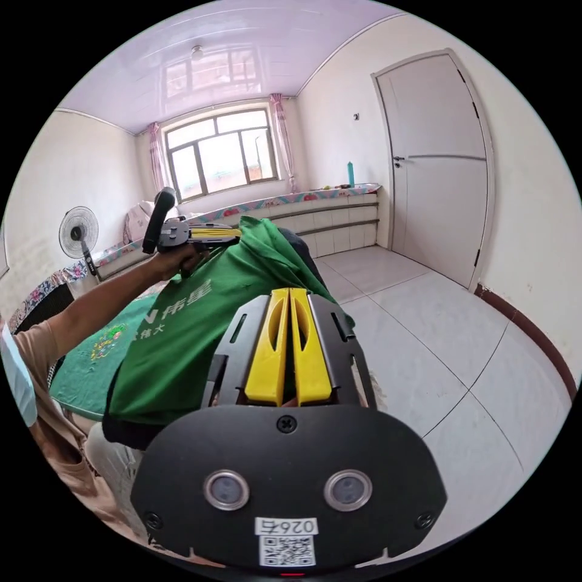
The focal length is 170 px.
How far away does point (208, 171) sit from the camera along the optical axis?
9.461 feet

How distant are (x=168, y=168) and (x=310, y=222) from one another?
358.2cm

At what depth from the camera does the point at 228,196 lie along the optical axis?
3186mm

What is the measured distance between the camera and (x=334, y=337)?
3.21 inches

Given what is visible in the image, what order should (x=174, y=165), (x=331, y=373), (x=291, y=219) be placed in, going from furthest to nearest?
(x=174, y=165) → (x=291, y=219) → (x=331, y=373)

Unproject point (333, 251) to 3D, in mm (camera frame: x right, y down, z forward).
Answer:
(494, -526, 1980)

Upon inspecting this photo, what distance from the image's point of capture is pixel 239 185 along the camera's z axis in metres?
3.242

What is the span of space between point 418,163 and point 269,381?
2041mm

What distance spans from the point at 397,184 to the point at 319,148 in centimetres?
180.3

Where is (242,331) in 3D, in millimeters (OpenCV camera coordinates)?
(-26, 18, 85)

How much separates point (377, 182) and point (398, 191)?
32.5 centimetres

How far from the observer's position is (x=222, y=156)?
109.66 inches

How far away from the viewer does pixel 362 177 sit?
1.851 metres

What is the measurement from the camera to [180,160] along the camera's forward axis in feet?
8.313

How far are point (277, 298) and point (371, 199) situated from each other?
7.268ft

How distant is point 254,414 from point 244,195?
402.8cm

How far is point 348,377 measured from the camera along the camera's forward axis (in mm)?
64

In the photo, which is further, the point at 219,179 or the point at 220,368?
the point at 219,179

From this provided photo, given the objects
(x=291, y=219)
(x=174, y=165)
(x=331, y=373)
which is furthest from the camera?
(x=174, y=165)

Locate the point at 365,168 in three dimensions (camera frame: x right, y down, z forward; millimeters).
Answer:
(945, -1633, 1725)

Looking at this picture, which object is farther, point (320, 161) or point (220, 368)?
point (320, 161)

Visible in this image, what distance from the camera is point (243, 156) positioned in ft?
9.544

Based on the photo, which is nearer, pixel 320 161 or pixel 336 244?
pixel 336 244
